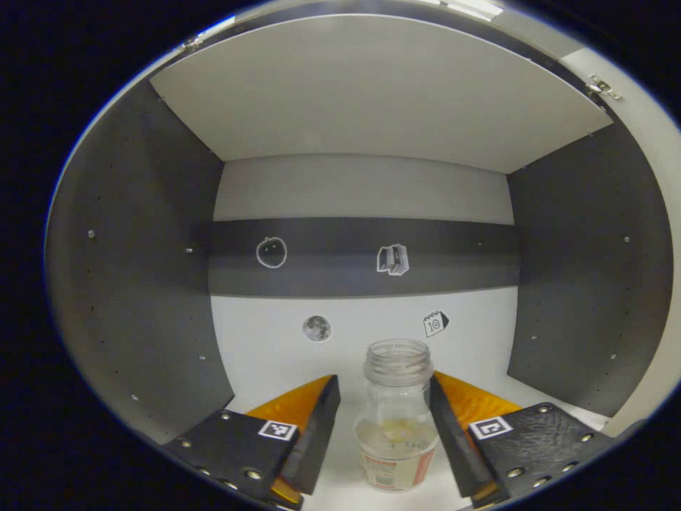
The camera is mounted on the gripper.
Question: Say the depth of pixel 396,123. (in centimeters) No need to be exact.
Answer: Pixel 396,123 has a depth from the camera of 23 cm.

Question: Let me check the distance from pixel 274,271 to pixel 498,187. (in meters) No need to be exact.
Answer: Taking depth into account, pixel 274,271 and pixel 498,187 are 0.41 m apart.

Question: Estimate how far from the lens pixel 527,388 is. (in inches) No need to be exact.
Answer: Pixel 527,388 sits 9 in from the camera.

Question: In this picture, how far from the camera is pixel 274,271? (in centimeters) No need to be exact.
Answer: The z-distance from the camera to pixel 274,271 is 31 cm.

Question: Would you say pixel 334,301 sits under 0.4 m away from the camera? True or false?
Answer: true

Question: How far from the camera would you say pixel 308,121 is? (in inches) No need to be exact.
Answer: The camera sees pixel 308,121 at a depth of 9 in.

